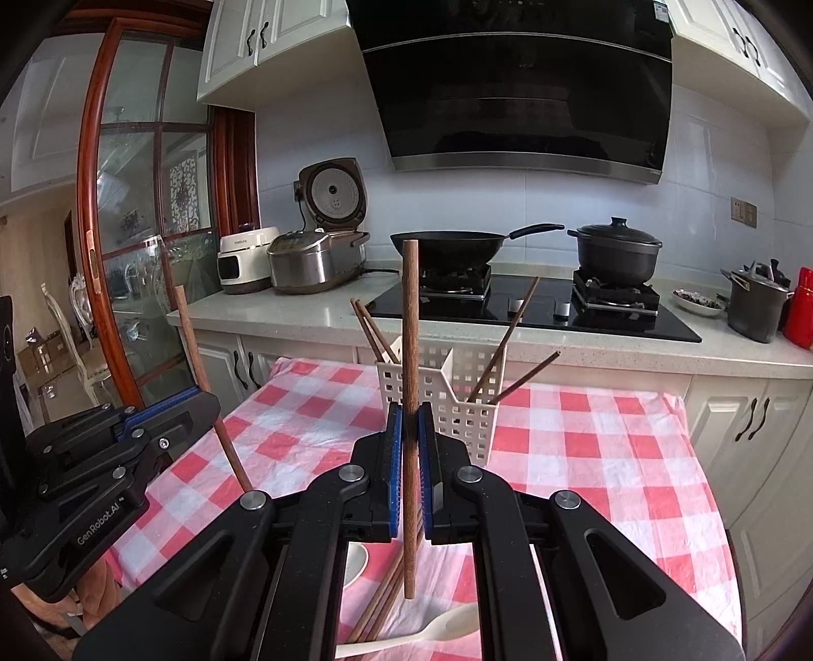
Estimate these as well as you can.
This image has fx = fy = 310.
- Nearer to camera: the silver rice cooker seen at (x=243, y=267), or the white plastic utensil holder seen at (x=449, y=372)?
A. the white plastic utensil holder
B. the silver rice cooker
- A
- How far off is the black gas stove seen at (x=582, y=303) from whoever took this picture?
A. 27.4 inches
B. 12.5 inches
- A
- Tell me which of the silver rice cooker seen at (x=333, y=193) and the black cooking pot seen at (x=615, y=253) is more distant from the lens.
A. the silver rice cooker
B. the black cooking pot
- A
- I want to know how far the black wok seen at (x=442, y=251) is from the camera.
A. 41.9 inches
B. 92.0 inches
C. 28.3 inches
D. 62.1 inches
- C
